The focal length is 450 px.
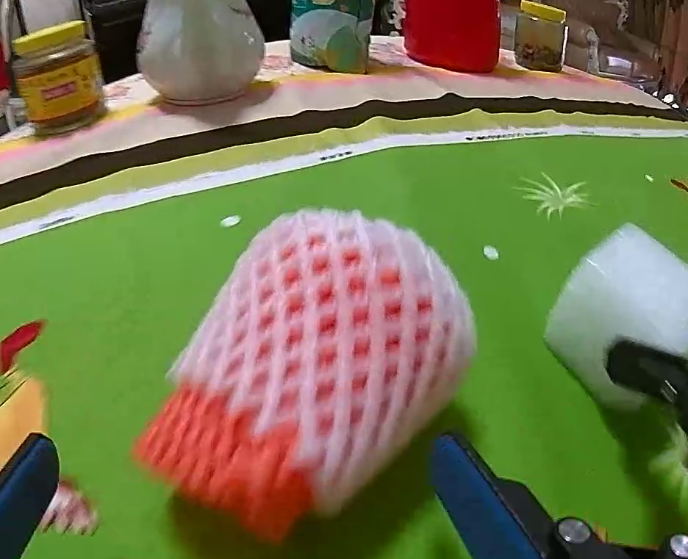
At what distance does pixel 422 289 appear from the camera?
0.122 m

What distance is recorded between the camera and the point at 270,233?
0.439 ft

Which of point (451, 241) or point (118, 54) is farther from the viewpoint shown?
point (118, 54)

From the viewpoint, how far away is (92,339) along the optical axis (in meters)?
0.173

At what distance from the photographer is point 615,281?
0.534 ft

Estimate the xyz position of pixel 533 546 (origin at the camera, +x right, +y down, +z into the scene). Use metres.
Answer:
(0.038, 0.047, 0.069)

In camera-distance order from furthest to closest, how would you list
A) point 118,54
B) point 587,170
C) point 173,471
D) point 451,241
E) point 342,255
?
point 118,54, point 587,170, point 451,241, point 342,255, point 173,471

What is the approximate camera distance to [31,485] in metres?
0.077

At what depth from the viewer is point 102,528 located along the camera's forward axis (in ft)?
0.372

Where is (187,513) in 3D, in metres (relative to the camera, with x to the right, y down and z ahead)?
(-0.047, 0.074, 0.123)

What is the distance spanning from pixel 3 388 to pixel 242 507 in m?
0.132

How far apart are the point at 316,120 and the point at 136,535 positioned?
1.080 ft

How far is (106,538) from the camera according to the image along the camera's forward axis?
0.365 feet

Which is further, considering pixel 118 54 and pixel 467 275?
pixel 118 54

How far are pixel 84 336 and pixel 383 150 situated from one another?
237 mm

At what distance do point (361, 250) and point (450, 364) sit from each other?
4.1 centimetres

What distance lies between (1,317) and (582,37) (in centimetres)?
403.3

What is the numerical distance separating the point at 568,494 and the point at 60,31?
502mm

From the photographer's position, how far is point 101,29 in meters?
1.435

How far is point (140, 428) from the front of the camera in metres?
0.144

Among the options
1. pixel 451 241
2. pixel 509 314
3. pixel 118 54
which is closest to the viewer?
pixel 509 314

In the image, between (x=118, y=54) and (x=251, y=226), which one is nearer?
(x=251, y=226)

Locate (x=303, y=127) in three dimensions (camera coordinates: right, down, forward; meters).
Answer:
(-0.029, -0.123, 0.351)
